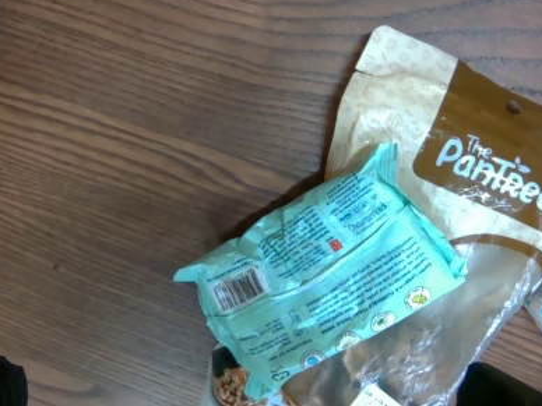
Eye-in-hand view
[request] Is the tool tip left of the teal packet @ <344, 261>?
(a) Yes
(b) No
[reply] (a) Yes
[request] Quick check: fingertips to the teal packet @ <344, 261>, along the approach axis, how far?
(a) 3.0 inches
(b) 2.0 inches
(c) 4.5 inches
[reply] (c) 4.5 inches
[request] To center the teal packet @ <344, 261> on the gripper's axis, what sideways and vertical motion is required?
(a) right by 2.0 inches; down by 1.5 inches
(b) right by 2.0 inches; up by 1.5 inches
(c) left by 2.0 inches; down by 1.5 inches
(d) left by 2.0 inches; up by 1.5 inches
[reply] (a) right by 2.0 inches; down by 1.5 inches
